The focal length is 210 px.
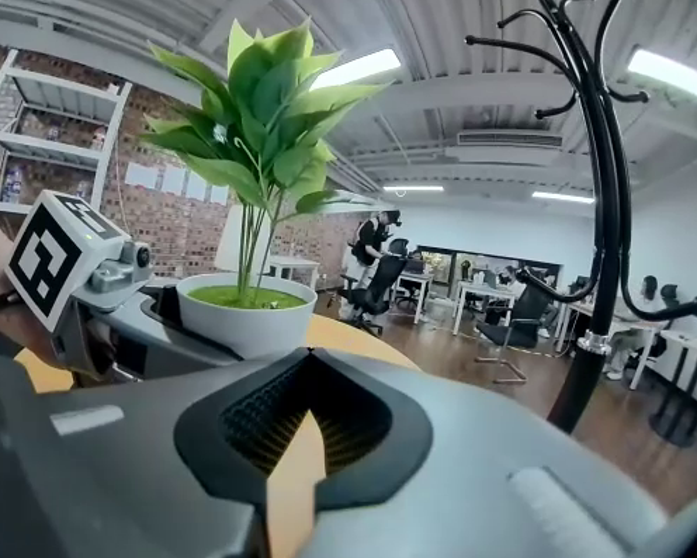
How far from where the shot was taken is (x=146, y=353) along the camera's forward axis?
87 mm

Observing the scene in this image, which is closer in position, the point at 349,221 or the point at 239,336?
the point at 239,336

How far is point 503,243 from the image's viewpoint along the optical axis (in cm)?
433.8

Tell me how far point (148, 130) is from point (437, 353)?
12.990ft

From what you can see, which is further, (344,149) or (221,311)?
(344,149)

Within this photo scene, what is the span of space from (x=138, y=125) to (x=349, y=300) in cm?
293.6

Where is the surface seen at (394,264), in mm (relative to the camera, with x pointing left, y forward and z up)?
(-496, 2322, 146)

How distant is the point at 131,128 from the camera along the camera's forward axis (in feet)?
3.438

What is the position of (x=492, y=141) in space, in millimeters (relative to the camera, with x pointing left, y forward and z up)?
(-1921, 2190, 1663)

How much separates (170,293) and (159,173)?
237.3 cm

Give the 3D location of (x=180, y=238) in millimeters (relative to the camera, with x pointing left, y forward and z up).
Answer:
(1799, 1842, 396)

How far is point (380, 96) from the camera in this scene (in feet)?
6.382

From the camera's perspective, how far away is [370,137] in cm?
316.9

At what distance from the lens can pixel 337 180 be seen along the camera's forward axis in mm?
4114

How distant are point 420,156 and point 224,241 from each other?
360.9cm

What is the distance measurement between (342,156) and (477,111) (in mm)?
2148

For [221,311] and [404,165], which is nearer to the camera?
[221,311]

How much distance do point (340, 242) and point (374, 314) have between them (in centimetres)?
257.0

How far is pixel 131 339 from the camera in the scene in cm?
8.4

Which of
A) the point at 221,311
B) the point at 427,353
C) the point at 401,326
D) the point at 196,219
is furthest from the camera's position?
the point at 401,326

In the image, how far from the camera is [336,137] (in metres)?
3.228

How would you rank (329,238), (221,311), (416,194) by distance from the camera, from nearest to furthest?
1. (221,311)
2. (329,238)
3. (416,194)

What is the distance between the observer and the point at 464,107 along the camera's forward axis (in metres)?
2.060
